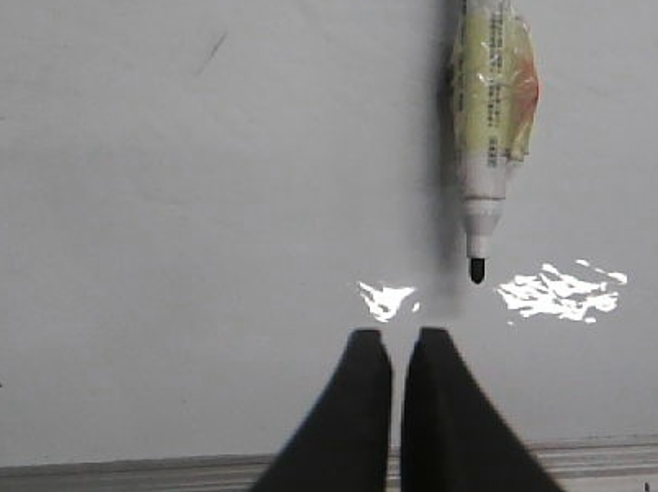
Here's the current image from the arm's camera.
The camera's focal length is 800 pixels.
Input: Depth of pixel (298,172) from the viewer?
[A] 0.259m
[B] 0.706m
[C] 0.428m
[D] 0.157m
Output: A
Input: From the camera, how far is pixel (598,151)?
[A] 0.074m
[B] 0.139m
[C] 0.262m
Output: C
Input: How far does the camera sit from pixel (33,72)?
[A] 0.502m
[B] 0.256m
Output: B
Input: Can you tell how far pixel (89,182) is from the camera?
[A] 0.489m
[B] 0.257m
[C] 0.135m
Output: B
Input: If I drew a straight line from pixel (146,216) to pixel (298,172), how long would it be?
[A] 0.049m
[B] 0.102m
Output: A
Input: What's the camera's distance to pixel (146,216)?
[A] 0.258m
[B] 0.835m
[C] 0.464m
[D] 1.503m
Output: A
